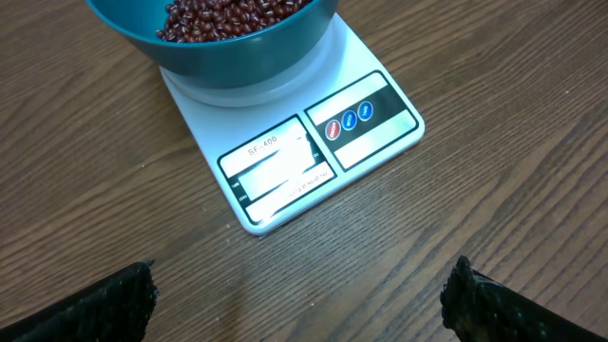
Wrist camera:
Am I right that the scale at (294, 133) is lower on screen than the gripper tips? No.
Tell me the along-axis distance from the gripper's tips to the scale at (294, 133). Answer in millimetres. 145 mm.
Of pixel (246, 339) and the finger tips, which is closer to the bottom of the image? Pixel (246, 339).
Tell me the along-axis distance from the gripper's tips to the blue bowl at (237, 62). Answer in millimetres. 110 mm.
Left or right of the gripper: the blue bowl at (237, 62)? Left.
